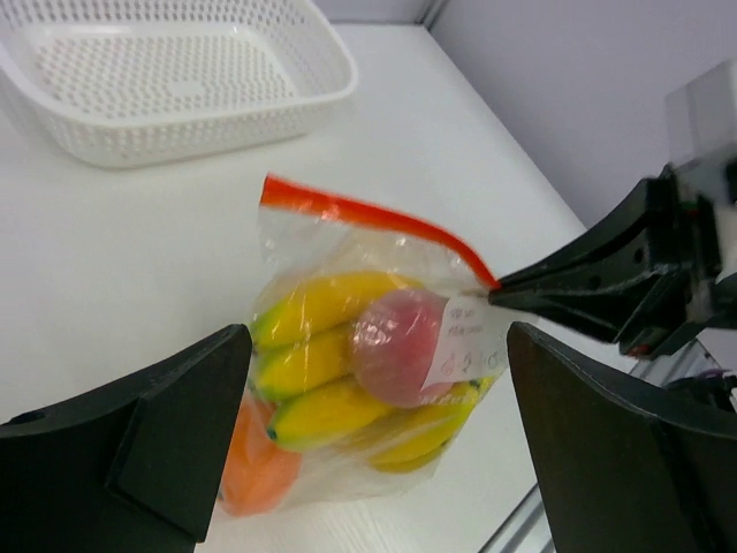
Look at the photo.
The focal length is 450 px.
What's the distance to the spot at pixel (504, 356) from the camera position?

30.8 cm.

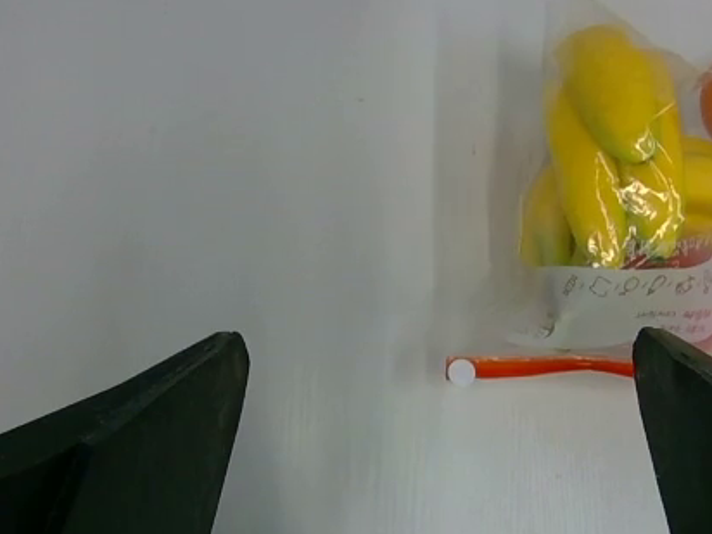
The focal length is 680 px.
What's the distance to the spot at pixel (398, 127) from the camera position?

46.8 cm.

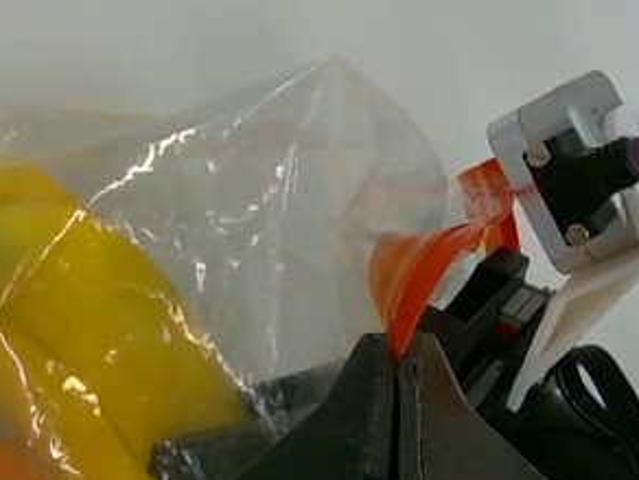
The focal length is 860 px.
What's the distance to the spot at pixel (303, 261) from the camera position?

37.9 cm.

